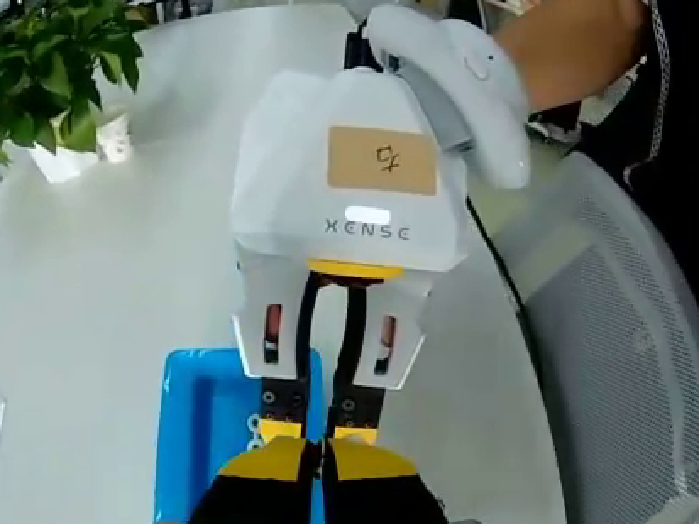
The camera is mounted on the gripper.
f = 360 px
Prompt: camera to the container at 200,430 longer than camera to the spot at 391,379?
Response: Yes

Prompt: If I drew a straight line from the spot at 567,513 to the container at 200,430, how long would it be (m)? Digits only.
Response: 0.361

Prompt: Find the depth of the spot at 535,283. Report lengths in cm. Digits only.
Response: 38.6

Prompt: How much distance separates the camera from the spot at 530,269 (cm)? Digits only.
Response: 38.9

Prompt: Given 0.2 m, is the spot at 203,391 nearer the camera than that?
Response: No

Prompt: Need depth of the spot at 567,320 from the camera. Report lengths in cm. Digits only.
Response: 33.3

